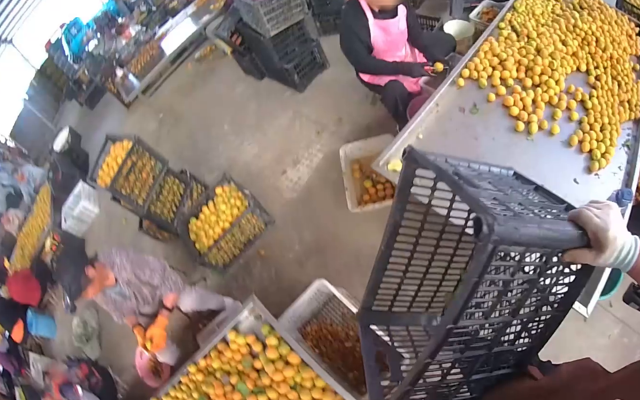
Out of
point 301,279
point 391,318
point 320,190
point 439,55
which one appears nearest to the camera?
point 391,318

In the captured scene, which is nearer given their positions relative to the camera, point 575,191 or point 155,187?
point 575,191

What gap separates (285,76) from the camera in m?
1.92

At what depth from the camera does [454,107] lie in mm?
1155

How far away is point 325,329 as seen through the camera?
4.304ft

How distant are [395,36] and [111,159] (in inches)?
63.61

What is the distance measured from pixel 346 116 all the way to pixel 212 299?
1.31 m

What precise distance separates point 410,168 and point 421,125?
70.3cm

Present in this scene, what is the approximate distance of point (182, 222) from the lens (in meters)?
1.62

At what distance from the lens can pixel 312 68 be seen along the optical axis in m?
1.93

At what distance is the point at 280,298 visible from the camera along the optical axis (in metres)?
1.40

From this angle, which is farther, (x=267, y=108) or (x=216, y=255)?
(x=267, y=108)

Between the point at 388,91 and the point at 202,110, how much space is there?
1.69 metres

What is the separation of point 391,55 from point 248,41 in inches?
50.06

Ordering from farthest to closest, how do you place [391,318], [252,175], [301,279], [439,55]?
[252,175]
[301,279]
[439,55]
[391,318]

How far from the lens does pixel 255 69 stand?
2.12 meters

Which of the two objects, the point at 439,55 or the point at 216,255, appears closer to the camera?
the point at 439,55

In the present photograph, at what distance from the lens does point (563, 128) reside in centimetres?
89.4

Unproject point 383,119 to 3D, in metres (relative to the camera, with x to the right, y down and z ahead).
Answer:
(0.382, -0.483, 1.708)

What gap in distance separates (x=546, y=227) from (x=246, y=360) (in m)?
1.08

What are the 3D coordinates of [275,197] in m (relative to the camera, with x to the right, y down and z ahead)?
(-0.260, -0.011, 1.724)

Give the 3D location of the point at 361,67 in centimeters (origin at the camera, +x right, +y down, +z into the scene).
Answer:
(19.4, -61.8, 127.2)

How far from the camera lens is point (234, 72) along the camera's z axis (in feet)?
7.38
